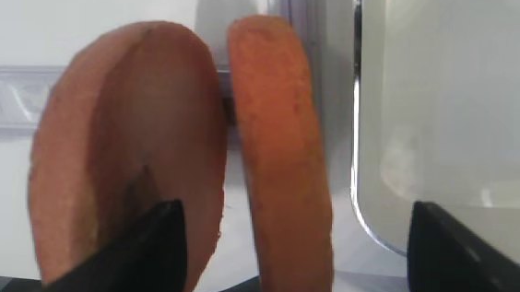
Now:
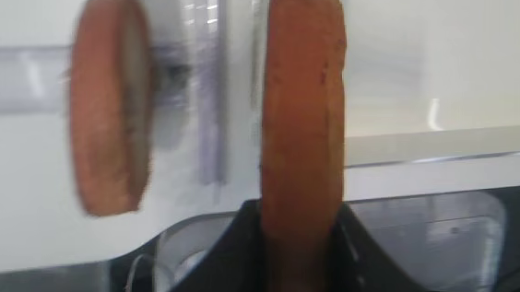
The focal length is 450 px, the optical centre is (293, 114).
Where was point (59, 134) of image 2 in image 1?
hidden
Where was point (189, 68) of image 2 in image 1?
hidden
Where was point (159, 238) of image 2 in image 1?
[243, 286]
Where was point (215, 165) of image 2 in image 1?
hidden
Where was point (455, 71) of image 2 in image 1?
out of view
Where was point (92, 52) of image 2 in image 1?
[61, 145]
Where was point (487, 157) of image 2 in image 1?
out of view
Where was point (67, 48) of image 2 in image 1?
hidden
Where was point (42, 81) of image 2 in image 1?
hidden
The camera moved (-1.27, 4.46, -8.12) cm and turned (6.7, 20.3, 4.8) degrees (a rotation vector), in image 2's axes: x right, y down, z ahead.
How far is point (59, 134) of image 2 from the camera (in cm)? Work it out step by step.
Same point in image 1: hidden, so can't triangulate
Depth by eye ≈ 25.1 cm
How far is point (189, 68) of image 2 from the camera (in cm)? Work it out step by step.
Same point in image 1: hidden, so can't triangulate
Depth by eye ≈ 25.3 cm
